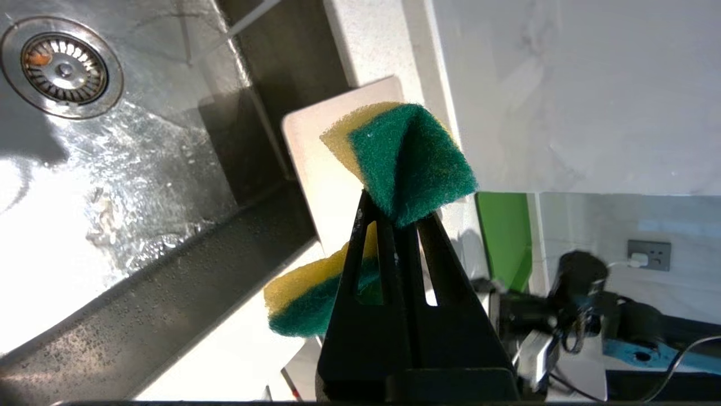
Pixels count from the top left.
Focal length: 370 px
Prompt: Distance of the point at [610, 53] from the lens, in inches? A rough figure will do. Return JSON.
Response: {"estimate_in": 19}

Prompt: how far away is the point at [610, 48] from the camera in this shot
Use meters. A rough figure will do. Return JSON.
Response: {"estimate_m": 0.48}

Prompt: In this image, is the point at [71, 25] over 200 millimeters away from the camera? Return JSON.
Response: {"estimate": true}

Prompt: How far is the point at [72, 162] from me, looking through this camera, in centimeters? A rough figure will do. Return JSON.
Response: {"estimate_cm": 45}

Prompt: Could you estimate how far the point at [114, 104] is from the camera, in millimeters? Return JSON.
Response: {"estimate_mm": 482}

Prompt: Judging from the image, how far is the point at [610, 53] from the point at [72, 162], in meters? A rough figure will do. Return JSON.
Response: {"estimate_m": 0.70}

